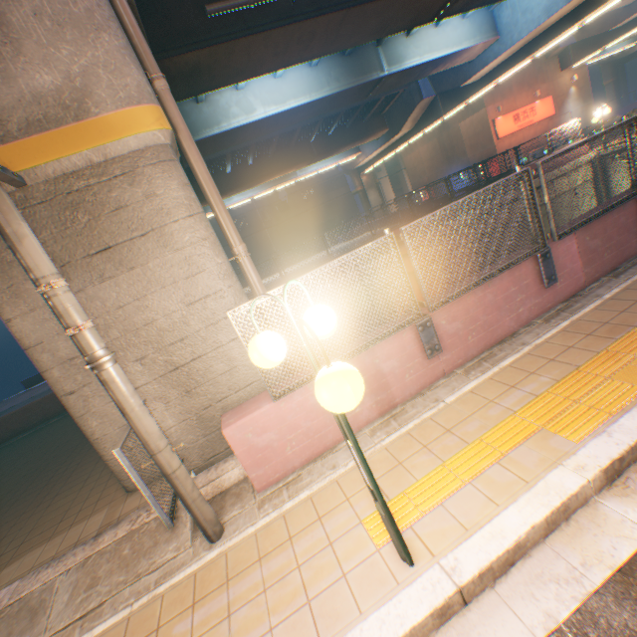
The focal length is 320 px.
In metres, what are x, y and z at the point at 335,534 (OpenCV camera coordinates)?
(0.17, 2.08, 3.06)

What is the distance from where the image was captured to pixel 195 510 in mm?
3455

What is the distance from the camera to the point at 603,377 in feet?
11.3

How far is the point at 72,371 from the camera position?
4492 mm

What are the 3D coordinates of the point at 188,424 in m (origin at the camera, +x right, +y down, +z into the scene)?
(-2.07, 1.69, 5.07)

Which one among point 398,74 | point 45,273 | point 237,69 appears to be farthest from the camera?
point 398,74

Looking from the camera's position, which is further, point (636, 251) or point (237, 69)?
point (237, 69)

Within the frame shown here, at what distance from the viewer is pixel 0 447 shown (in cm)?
1173

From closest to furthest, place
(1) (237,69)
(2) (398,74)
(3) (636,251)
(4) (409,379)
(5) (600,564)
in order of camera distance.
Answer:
(5) (600,564), (4) (409,379), (3) (636,251), (1) (237,69), (2) (398,74)

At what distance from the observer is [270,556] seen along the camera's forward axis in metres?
3.13

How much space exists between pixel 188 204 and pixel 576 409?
545cm

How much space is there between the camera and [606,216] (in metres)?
5.26

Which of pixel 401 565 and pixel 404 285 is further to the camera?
pixel 404 285

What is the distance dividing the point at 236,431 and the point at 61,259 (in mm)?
3317

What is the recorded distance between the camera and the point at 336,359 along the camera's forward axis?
3.88 metres

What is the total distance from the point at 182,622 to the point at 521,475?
333cm

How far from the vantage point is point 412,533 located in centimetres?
276

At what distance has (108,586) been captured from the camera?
138 inches

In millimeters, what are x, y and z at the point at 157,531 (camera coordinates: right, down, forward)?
(-1964, 2608, 3891)

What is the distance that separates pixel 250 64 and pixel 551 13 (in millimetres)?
14900

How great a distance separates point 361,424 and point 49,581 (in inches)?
165

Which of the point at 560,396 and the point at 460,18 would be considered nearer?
the point at 560,396

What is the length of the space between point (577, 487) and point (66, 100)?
687 centimetres
